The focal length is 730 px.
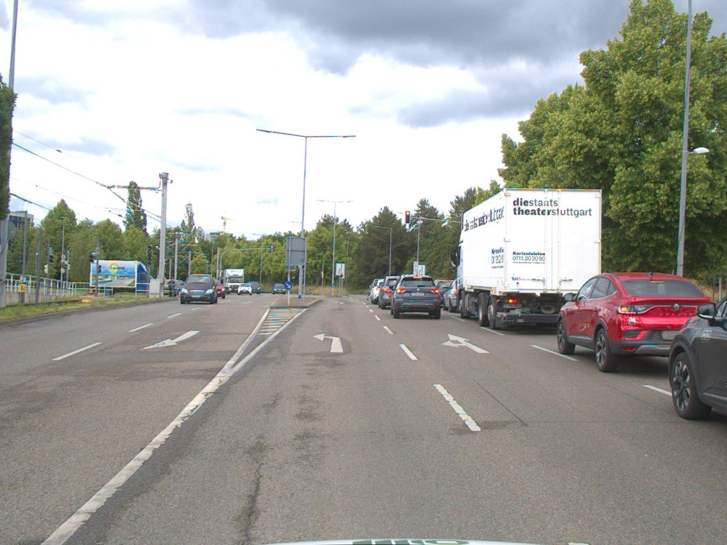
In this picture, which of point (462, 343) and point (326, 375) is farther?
point (462, 343)

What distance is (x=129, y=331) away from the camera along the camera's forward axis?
18783mm

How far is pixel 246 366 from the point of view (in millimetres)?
11861

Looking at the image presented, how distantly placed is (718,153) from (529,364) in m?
19.0

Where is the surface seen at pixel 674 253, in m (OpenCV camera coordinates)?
(11.65, -0.69, 27.35)

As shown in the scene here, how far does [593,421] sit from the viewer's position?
766 centimetres

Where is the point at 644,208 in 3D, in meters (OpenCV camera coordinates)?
(10.07, -2.19, 26.22)

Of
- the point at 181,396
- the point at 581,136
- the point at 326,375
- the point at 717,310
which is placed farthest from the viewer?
the point at 581,136

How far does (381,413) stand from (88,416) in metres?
3.09

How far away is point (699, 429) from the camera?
24.0ft

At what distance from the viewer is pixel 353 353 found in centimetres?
1418

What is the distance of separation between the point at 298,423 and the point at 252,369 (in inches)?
172

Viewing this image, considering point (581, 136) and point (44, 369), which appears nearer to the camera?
point (44, 369)

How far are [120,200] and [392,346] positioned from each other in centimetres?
4141

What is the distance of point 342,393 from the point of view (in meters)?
9.31

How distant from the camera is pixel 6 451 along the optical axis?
20.8ft

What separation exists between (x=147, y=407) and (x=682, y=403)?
19.7 ft

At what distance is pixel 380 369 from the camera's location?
458 inches

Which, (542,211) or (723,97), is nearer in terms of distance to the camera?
(542,211)

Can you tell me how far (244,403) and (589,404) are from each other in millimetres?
4038

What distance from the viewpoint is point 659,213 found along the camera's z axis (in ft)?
86.9

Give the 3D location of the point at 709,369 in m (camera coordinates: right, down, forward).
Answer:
(3.52, 0.94, 7.44)

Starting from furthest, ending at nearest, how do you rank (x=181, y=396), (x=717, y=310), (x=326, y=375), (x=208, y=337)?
(x=208, y=337) > (x=326, y=375) > (x=181, y=396) > (x=717, y=310)
